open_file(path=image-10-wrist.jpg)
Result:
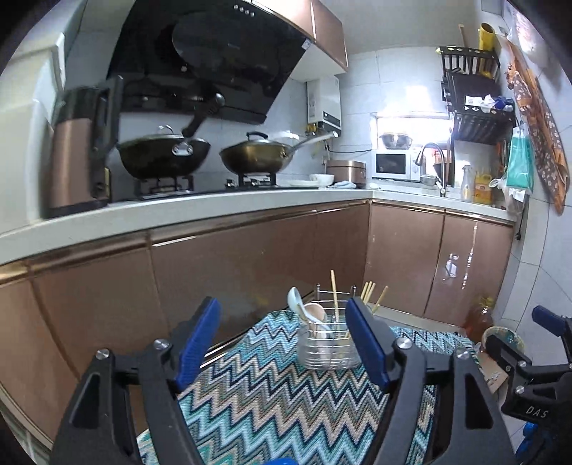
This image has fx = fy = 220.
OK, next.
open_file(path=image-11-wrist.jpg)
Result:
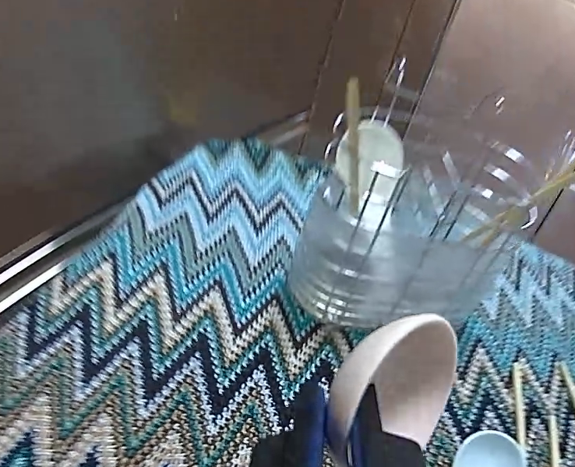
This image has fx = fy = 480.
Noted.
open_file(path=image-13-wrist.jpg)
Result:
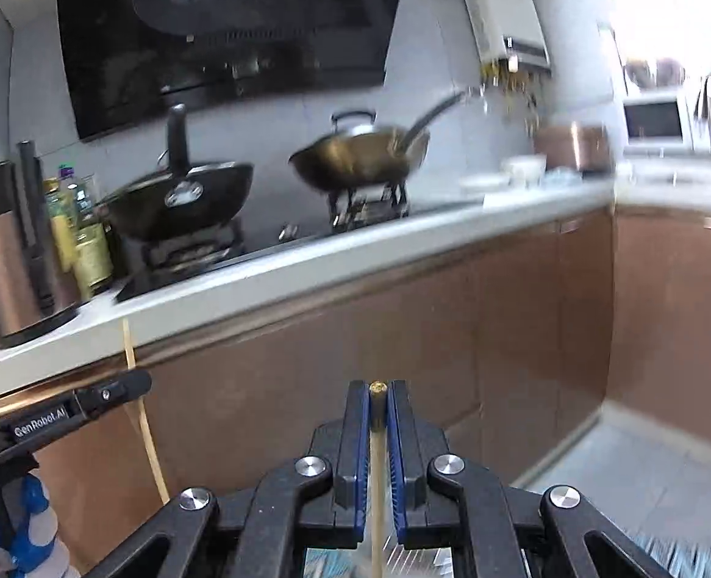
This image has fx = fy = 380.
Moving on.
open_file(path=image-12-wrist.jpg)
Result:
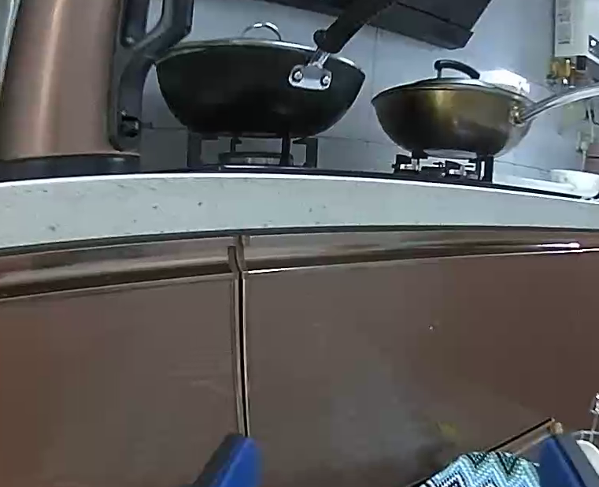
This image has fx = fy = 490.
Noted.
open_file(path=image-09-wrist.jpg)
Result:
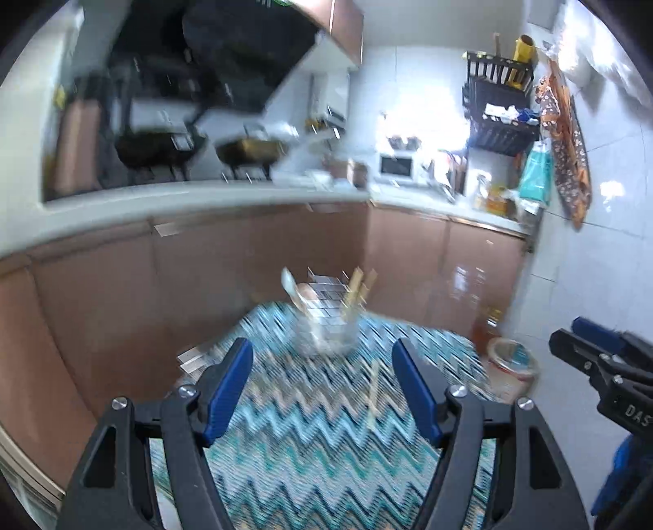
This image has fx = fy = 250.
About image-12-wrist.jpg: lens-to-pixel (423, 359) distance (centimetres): 52.4
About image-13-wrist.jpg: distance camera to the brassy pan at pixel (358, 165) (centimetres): 73.5
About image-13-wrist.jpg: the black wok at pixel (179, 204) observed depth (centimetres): 57.1
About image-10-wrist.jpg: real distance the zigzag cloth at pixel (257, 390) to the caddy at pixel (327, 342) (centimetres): 16.5
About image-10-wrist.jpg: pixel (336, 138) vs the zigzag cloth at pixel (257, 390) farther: pixel (336, 138)
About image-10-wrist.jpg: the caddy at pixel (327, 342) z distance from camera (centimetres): 37.4
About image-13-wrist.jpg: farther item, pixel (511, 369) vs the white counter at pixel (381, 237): pixel (511, 369)
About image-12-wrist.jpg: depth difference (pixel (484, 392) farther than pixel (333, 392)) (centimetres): 13.2
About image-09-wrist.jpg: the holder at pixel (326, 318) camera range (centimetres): 50.1
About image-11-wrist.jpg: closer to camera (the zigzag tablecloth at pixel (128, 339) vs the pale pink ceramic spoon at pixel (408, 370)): pale pink ceramic spoon
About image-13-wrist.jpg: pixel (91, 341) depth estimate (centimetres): 37.5
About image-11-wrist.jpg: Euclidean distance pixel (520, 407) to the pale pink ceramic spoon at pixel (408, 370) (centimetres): 23.2
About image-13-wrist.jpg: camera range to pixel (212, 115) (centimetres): 90.4
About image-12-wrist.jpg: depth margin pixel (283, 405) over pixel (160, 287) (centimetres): 7.1
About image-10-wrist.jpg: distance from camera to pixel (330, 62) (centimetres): 102.6
